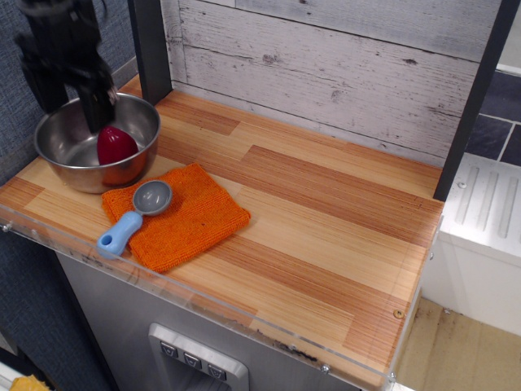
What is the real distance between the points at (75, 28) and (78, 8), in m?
0.01
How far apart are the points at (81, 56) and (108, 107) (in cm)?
5.0
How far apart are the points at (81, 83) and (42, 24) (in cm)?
5.4
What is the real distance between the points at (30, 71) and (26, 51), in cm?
2.2
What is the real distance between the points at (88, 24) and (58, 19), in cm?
3.2
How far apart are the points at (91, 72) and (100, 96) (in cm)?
2.4
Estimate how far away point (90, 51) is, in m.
0.41
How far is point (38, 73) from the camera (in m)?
0.43
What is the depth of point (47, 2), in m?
0.37
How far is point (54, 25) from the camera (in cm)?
37.6
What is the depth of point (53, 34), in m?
0.38
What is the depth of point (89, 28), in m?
0.41
